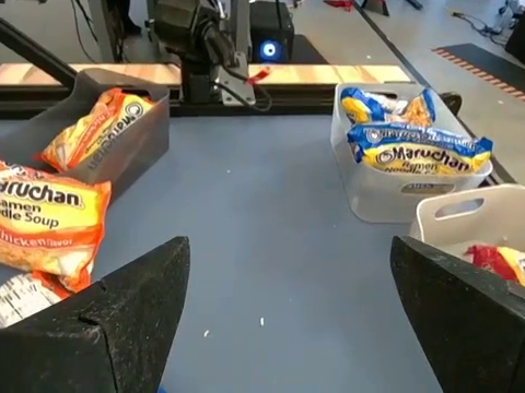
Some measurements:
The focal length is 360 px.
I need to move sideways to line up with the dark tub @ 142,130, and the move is 0.15 metres left.
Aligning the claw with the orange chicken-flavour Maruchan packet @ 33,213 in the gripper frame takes 0.20 metres left and 0.06 metres down.
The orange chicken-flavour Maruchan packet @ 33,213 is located 0.27 metres from the end effector's fingertips.
